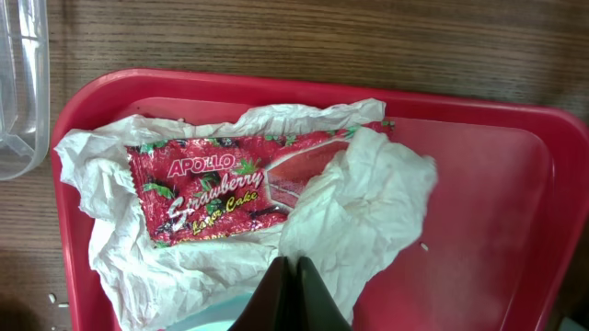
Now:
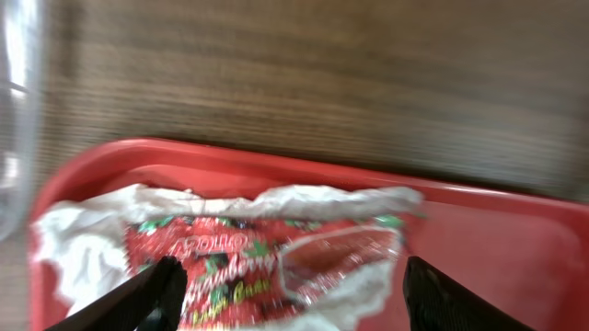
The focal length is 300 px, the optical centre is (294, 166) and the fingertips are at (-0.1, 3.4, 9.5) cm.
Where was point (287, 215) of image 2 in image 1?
[268, 134]
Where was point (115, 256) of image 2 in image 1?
[122, 178]
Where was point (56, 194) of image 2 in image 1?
[68, 124]
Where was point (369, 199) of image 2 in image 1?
[339, 114]
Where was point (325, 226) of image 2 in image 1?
[302, 141]
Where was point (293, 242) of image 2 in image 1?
[275, 158]
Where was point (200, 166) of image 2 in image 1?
[187, 95]
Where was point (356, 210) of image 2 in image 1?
[329, 124]
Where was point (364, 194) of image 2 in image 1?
[335, 109]
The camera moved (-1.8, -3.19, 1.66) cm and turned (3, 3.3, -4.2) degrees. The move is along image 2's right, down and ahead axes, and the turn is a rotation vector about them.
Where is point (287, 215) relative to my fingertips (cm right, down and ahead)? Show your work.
Match in image 1: (268, 134)
Lens distortion: small
Corrected for the turn = (268, 134) rotated by (-3, -3.3, 4.2) degrees = (253, 147)
Disparity in y = 147 - 215 = -68 px
Pixels from centre = 147 - 166 = -19 px
Depth = (focal length × move down - pixels from centre × move ahead) / disparity = (300 × (-3.19) - (-19) × 1.66) / (-68) = (-957 - (-31.54)) / (-68) = -925.46 / (-68) = 13.6 cm
Right of the camera = (x - centre x) × depth / focal length = (287 - 294) × 13.6 / 300 = -0.3 cm
Down from the camera = (y - centre y) × depth / focal length = (215 - 166) × 13.6 / 300 = 2.2 cm
Offset = (right, down, depth) - fingertips = (-0.3, 2.2, 13.6) - (-0.1, 3.4, 9.5) = (-0.2, -1.2, 4.1) cm
Would closing now pinch that exact spot? no
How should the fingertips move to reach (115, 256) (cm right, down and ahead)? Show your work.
Match in image 1: (122, 178)
Lens distortion: small
Corrected for the turn = (122, 178) rotated by (-3, -3.3, 4.2) degrees = (97, 181)
Disparity in y = 181 - 256 = -75 px
Pixels from centre = 181 - 166 = 15 px
Depth = (focal length × move down - pixels from centre × move ahead) / disparity = (300 × (-3.19) - 15 × 1.66) / (-75) = (-957 - 24.9) / (-75) = -981.9 / (-75) = 13.1 cm
Right of the camera = (x - centre x) × depth / focal length = (115 - 294) × 13.1 / 300 = -7.8 cm
Down from the camera = (y - centre y) × depth / focal length = (256 - 166) × 13.1 / 300 = 3.9 cm
Offset = (right, down, depth) - fingertips = (-7.8, 3.9, 13.1) - (-0.1, 3.4, 9.5) = (-7.7, 0.5, 3.6) cm
Would closing now pinch that exact spot? no
